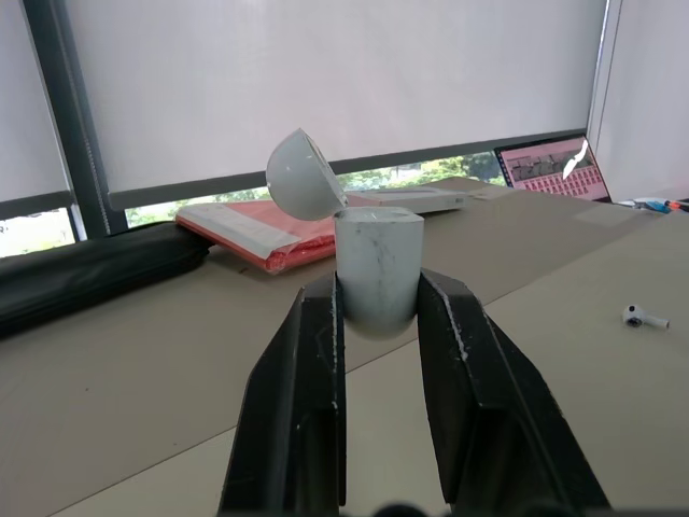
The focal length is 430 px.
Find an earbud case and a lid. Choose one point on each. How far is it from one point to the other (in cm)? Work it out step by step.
Earbud case: at (376, 260), depth ≈ 9.1 cm
Lid: at (305, 176), depth ≈ 9.6 cm
Offset in the image plane ≈ 2.4 cm
Depth offset = 9.6 - 9.1 = 0.5 cm
Straight-line distance = sqrt(offset in the image plane^2 + depth offset^2) = sqrt(2.4^2 + 0.5^2) = 2.5 cm
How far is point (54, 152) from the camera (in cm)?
62.2
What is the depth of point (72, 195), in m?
0.647
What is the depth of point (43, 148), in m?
0.613
